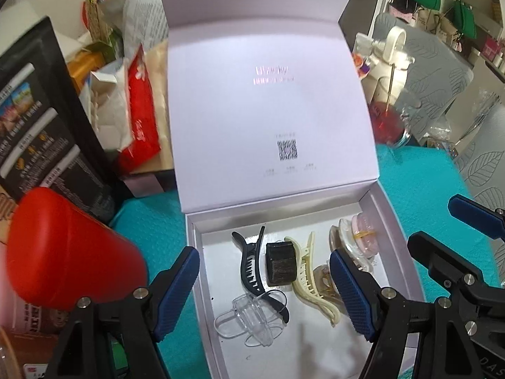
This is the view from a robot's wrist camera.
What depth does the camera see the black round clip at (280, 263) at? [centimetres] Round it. 20
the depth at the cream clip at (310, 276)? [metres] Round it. 0.20
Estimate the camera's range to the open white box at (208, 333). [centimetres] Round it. 16
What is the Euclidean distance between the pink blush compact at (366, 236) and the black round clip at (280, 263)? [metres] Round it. 0.10
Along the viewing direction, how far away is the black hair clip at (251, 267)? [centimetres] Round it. 21
